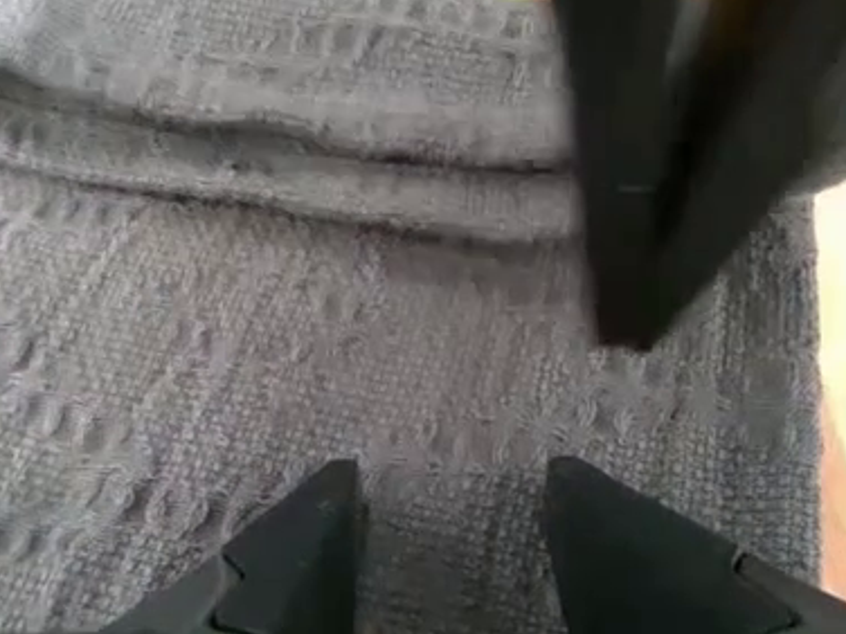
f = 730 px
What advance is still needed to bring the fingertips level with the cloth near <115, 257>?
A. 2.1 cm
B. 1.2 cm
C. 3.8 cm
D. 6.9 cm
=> C. 3.8 cm
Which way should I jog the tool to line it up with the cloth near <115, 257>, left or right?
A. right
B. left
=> B. left
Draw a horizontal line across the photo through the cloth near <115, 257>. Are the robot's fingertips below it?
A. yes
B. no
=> A. yes
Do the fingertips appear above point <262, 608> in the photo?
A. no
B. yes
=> B. yes
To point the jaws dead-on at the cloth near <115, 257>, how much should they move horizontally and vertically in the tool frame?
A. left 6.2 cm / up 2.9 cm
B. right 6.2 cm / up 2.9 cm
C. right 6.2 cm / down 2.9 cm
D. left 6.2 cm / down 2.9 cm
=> A. left 6.2 cm / up 2.9 cm
